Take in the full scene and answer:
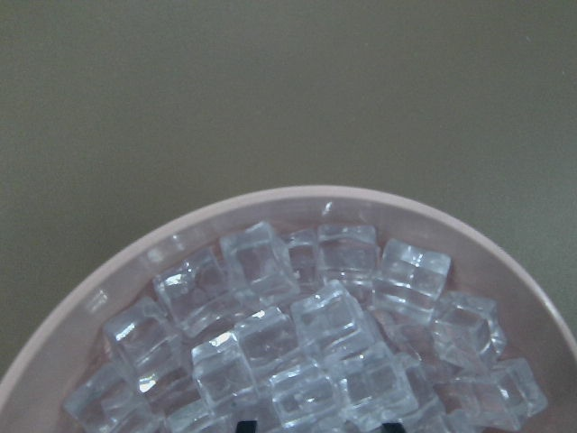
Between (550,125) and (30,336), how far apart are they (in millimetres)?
314

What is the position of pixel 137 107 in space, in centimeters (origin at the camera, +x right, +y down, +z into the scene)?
(-7.6, -5.6, 21.0)

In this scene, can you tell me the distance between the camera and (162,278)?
5.93 inches

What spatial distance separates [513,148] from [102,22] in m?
0.24

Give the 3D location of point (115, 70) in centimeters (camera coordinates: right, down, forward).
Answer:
(-8.6, -7.4, 20.9)

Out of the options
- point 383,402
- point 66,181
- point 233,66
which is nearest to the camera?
point 383,402

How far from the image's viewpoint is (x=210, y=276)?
0.15 m

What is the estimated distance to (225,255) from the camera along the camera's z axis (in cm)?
14.9

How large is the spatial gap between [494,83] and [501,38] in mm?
30

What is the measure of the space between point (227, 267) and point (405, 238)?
6.6 centimetres

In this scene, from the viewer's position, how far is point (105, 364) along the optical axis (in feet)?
0.48

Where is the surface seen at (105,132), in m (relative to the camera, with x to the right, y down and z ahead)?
(-0.091, -0.043, 0.207)

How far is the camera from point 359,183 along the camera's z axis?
0.764ft

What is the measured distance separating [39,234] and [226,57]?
12.8 centimetres

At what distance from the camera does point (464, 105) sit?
250 mm

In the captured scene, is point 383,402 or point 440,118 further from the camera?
point 440,118

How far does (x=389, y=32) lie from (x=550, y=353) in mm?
186

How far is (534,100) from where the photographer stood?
26.1 centimetres

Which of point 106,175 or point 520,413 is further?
point 106,175

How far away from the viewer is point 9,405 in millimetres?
112

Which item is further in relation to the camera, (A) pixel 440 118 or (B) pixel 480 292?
(A) pixel 440 118

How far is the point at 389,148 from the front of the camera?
238mm

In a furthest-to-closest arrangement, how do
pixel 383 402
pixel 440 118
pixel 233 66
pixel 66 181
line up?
pixel 440 118 → pixel 233 66 → pixel 66 181 → pixel 383 402
